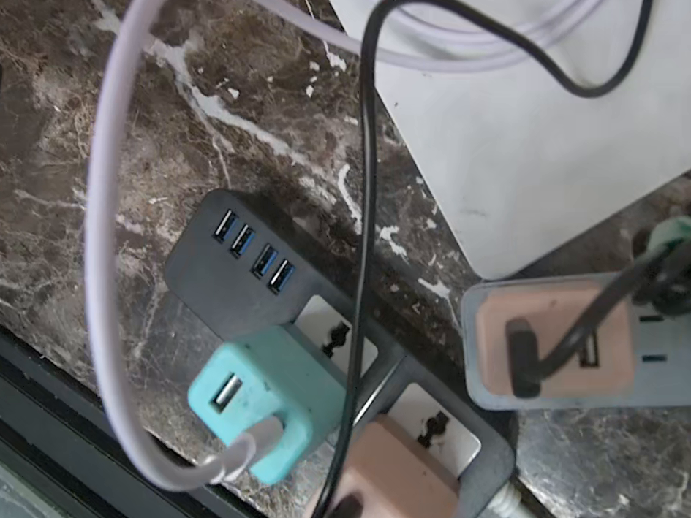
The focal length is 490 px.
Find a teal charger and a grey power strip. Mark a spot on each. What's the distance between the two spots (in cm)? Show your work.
Teal charger: pixel (259, 395), depth ≈ 15.0 cm
Grey power strip: pixel (678, 365), depth ≈ 16.6 cm
Gap in the image plane ≈ 13.7 cm
Depth gap = 16.6 - 15.0 = 1.6 cm
Total distance = sqrt(gap in the image plane^2 + depth gap^2) = sqrt(13.7^2 + 1.6^2) = 13.8 cm
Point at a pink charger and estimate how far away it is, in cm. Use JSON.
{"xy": [396, 511], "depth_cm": 14.1}
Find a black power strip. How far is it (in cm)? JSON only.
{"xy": [244, 267], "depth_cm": 20.2}
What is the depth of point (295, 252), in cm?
19.9
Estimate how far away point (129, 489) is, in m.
0.250
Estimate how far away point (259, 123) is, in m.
0.231
